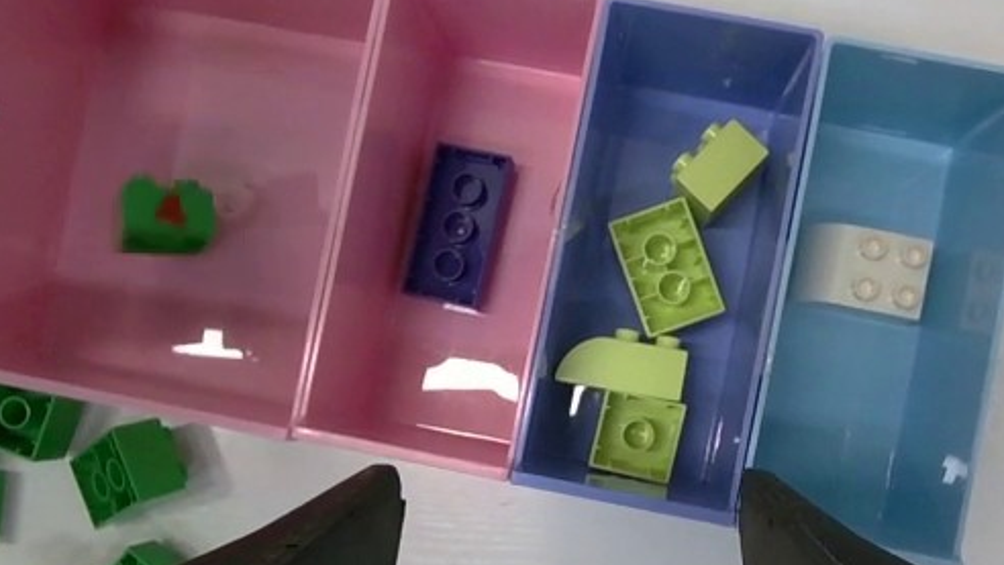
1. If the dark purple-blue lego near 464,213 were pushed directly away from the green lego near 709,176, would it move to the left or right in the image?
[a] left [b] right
a
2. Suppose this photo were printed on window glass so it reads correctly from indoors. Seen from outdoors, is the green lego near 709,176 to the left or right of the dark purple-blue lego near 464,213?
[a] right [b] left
b
